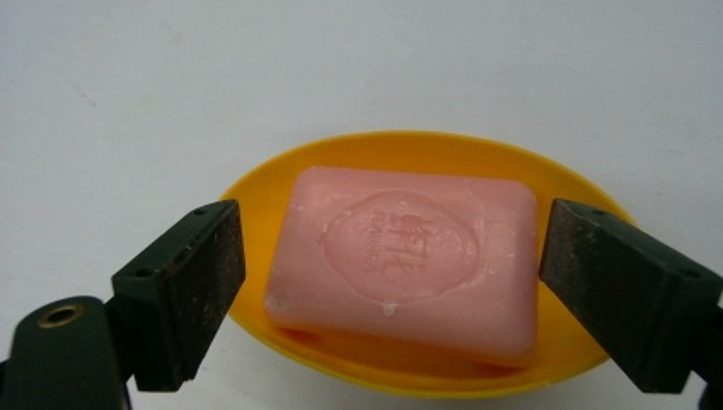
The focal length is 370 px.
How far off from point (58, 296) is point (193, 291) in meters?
0.171

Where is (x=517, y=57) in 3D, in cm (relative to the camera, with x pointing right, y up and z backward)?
(8.3, 7.8, -19.5)

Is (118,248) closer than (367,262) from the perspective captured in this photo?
No

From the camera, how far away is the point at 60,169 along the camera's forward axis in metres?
0.225

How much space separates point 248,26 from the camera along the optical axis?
0.247 metres

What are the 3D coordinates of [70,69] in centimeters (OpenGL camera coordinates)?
(-21.0, 9.8, -26.6)

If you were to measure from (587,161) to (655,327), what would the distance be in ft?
0.387

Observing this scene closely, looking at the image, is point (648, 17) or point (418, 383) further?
point (648, 17)

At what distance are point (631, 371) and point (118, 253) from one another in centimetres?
21.4

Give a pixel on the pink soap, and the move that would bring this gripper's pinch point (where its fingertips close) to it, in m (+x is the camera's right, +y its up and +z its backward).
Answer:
[406, 263], offset (0.002, -0.007, 0.026)

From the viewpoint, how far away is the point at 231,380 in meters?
0.153

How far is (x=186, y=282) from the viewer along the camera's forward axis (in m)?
0.069

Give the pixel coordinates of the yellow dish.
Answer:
[256,183]

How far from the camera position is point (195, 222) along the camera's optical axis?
8.1cm

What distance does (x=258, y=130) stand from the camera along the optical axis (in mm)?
207

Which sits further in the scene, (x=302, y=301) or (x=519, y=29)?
(x=519, y=29)

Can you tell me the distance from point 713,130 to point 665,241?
5.9cm

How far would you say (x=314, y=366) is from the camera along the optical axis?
9.8 cm

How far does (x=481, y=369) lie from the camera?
8.9 centimetres
